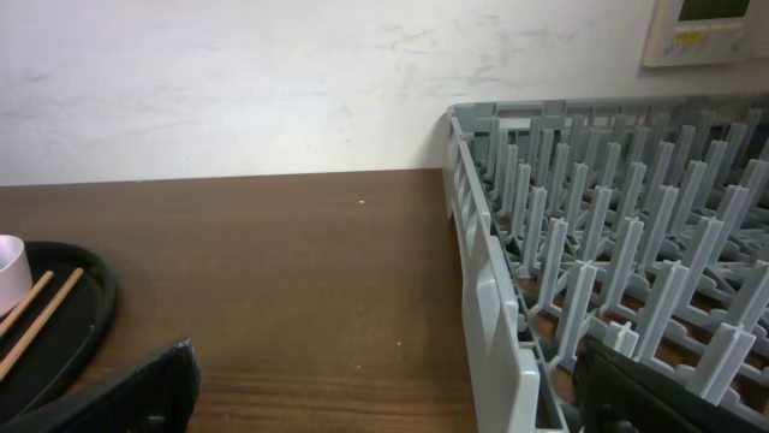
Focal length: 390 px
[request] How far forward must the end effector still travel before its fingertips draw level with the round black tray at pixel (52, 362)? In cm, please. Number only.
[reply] 16.0
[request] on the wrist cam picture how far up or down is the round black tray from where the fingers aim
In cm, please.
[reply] down: 16.6
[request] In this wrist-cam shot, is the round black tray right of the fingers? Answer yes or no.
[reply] No
